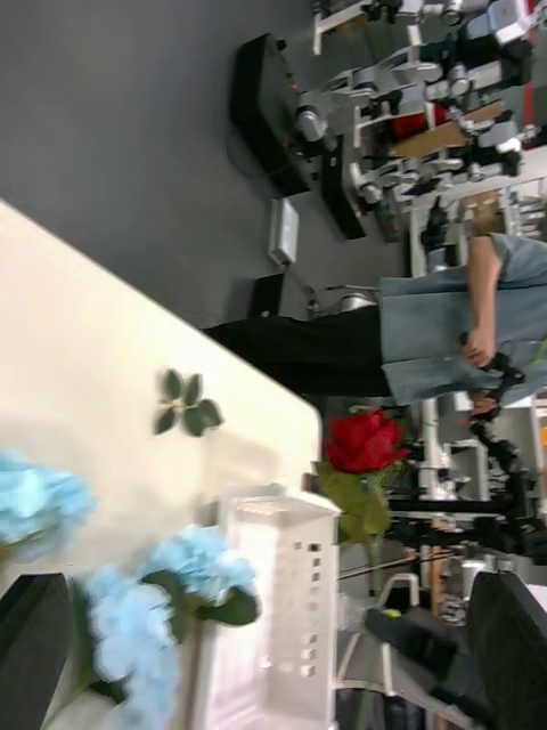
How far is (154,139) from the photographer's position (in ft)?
5.924

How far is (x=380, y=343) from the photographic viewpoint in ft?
4.190

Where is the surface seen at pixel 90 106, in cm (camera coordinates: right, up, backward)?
(-62.3, 89.4, -152.7)

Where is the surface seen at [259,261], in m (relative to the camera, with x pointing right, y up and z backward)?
(-0.066, 0.583, -2.521)

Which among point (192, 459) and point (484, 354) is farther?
point (484, 354)

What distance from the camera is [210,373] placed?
724mm

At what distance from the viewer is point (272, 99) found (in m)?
2.403

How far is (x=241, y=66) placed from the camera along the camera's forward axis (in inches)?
95.23

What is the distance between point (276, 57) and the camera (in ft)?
8.200

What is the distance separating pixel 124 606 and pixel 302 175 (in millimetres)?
2637

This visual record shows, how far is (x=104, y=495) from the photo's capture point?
0.513 m

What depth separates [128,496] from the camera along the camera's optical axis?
544 millimetres

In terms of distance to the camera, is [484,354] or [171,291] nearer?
[484,354]

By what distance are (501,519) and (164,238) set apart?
5.015 feet

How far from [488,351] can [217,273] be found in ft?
4.466

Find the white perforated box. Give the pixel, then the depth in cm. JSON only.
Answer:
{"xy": [279, 605], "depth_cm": 81.8}

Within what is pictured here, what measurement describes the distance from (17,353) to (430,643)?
1.663 ft

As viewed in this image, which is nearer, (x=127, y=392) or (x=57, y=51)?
(x=127, y=392)
